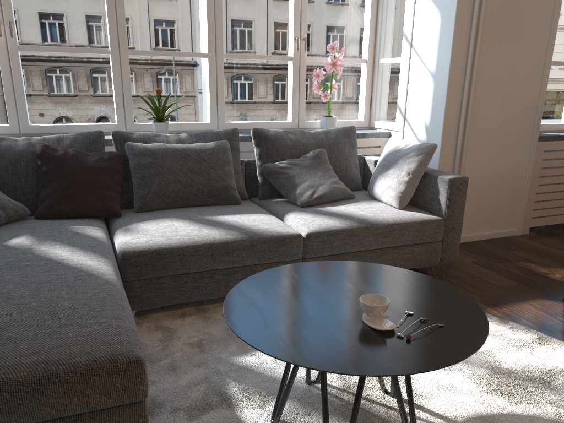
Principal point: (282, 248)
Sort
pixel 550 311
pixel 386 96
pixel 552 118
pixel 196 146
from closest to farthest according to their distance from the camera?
pixel 550 311
pixel 196 146
pixel 386 96
pixel 552 118

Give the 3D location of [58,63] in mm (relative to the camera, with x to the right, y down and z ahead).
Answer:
(-23745, -19617, 51782)

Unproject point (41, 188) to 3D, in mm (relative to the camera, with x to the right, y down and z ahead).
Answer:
(-1350, -333, 2728)

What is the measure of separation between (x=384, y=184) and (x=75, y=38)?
5739cm

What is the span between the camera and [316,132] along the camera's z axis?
3.52 m

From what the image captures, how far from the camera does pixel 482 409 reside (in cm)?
183

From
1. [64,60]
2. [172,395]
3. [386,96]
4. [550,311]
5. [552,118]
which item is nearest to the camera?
[172,395]

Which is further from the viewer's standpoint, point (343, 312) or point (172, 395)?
point (172, 395)

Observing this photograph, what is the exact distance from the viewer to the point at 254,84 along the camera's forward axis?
51.1 meters

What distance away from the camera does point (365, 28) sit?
100.0ft

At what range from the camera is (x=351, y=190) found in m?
3.58

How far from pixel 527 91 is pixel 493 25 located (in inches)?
23.8

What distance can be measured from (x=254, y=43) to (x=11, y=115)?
51.0 metres

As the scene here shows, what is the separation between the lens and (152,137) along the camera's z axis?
3.09 meters

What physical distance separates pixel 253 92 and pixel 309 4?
33.4ft

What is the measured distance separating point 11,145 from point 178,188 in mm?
959

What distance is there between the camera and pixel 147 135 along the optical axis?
308 cm

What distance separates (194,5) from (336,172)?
54.6 metres

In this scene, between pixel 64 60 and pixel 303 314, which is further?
pixel 64 60

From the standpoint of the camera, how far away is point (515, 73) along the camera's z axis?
3.58 m

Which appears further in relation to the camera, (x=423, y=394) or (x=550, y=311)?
(x=550, y=311)

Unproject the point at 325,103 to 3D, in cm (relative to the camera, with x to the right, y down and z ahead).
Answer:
(458, -1510, 5096)

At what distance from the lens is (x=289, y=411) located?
1.80 meters
